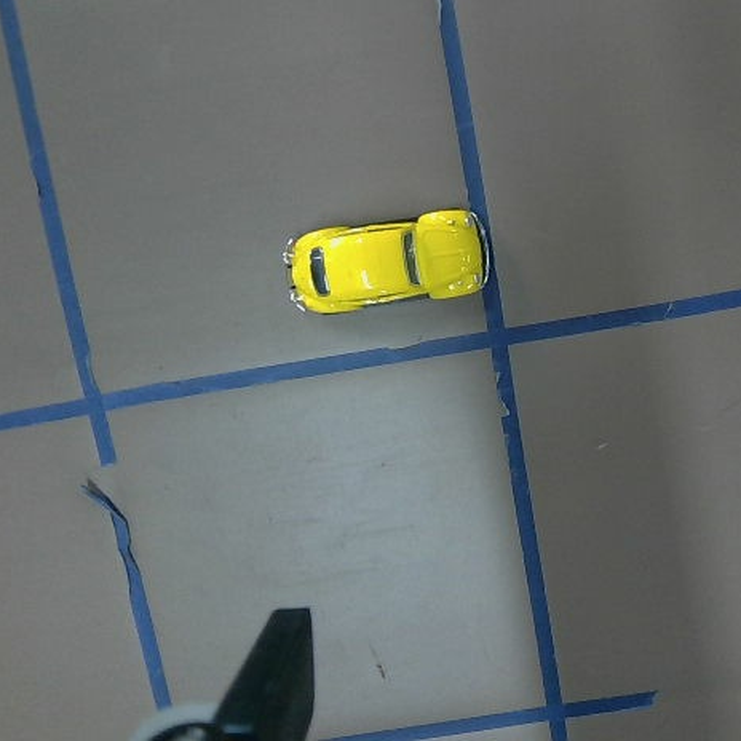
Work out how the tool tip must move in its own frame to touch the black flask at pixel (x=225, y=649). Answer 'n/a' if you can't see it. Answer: n/a
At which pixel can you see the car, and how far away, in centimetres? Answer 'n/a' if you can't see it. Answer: (x=387, y=262), 39.0 cm
